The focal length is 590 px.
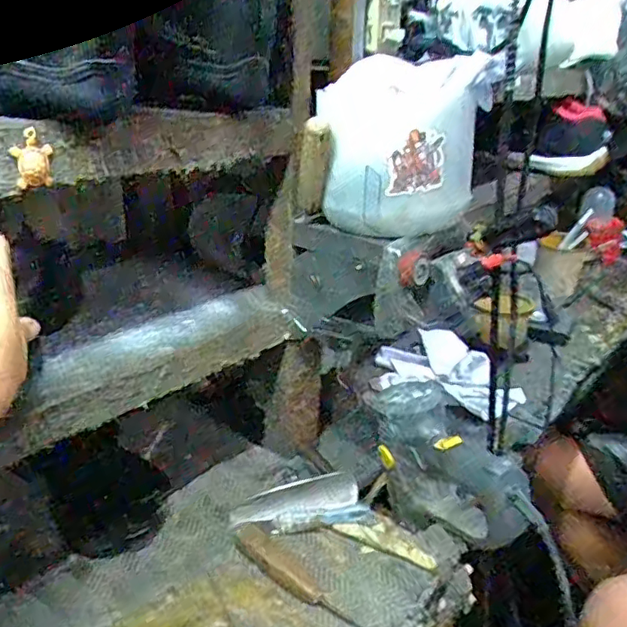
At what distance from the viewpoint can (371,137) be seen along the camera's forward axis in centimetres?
50.0

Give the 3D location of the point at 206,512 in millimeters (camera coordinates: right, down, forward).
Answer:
(-108, 201, 600)

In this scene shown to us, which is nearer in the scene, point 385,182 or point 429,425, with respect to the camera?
point 385,182

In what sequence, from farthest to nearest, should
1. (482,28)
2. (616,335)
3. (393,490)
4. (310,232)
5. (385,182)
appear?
1. (616,335)
2. (482,28)
3. (393,490)
4. (310,232)
5. (385,182)

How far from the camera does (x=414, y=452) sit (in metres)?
0.61

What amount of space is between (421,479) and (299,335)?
0.642 feet

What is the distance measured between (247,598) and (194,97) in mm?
462

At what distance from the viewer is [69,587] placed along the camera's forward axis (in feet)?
1.70

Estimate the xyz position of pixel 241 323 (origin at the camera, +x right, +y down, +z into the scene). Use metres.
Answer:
(-0.071, 0.010, 0.588)

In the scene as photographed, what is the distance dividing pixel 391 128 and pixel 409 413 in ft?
0.93

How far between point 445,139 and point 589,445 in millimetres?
621

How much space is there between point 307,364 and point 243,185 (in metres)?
0.22

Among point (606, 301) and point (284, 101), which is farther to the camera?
point (606, 301)

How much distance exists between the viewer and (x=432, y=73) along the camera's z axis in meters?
0.53

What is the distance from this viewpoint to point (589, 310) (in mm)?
1122

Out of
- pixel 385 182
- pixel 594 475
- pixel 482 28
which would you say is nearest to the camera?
pixel 385 182

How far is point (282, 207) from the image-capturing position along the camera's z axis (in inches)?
23.08

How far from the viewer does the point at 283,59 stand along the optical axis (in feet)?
1.75

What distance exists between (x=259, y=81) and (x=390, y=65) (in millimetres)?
121

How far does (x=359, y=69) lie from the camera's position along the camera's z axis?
1.741ft

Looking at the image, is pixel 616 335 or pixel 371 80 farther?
pixel 616 335

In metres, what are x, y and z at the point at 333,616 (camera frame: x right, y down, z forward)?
(0.017, 0.255, 0.497)

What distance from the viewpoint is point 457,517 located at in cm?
60.0
